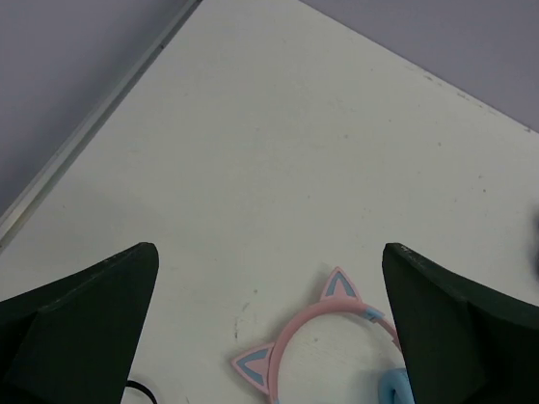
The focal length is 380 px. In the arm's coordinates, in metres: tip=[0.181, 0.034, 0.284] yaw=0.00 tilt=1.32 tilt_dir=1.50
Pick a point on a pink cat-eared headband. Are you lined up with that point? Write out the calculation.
Pink cat-eared headband: pixel (256, 364)
Going straight down, the gripper lands at: (203, 331)
Error right in the image ≈ 0.060 m
Error up in the image ≈ -0.034 m
Image right, in the arm's axes = (cos(yaw), sin(yaw)) = (cos(0.00), sin(0.00)) = (1.000, 0.000)
Image up, in the arm's axes = (-sin(yaw), cos(yaw)) = (0.000, 1.000)
Move = error right × image right + error up × image up = 0.060 × (1.000, 0.000) + (-0.034) × (0.000, 1.000) = (0.060, -0.034) m
New position = tip + move = (0.181, 0.034) + (0.060, -0.034) = (0.241, 0.000) m
Length of the move = √(0.060² + (-0.034)²) = 0.069 m
Lined up (within 0.02 m)? 0.069 ≥ 0.02, so no
